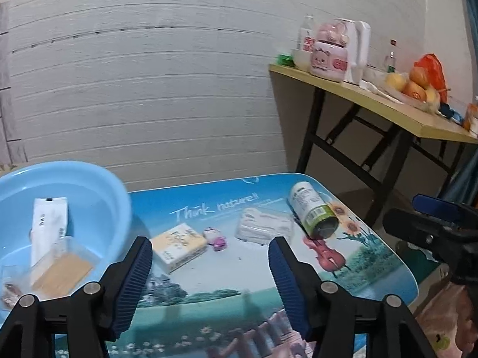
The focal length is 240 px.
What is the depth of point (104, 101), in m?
0.68
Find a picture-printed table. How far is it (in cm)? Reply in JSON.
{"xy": [210, 342], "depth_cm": 19.0}
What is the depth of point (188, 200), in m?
0.39
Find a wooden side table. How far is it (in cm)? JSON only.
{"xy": [384, 108], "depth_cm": 36.5}
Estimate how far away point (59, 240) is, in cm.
24.8
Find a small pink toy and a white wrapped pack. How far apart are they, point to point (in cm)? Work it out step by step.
Small pink toy: pixel (217, 238), depth ~ 29.8 cm
White wrapped pack: pixel (262, 227), depth ~ 31.7 cm
Gap across the image ~ 6.4 cm
Depth gap = 31.7 - 29.8 = 1.9 cm
Total distance = sqrt(gap across the image**2 + depth gap**2) = sqrt(6.4**2 + 1.9**2) = 6.7 cm
